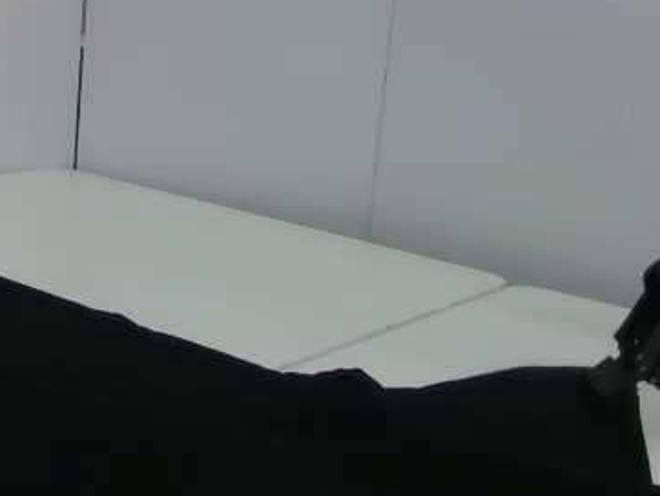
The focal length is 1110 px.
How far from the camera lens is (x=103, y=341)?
0.683 m

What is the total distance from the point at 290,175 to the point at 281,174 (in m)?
0.011

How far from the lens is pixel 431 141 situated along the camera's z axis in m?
1.034

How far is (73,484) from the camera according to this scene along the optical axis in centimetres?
50.6

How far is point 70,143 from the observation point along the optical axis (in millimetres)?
1223

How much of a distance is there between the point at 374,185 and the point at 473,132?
0.366ft

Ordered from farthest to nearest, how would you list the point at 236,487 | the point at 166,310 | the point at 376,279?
the point at 376,279 > the point at 166,310 > the point at 236,487

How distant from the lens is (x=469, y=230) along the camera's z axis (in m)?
1.030

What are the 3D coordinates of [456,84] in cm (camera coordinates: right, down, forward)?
(11.5, -14.9, 101.4)

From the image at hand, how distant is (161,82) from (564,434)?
68.9 centimetres

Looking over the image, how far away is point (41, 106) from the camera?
118.3cm

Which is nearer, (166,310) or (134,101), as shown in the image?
(166,310)

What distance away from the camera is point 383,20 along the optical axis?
1038mm

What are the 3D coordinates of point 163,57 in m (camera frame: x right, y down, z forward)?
(-0.176, -0.202, 1.159)

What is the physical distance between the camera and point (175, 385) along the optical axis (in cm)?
63.0

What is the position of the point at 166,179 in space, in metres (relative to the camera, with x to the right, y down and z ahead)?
(-0.175, -0.073, 1.181)

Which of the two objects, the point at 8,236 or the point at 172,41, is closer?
the point at 8,236

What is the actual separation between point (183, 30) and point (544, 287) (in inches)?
17.85

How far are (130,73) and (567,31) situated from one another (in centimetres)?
47.4

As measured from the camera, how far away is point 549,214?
3.251ft

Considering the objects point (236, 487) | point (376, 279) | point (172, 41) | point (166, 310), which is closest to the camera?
point (236, 487)

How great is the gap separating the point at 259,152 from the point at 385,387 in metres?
0.502

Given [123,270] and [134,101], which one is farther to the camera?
[134,101]
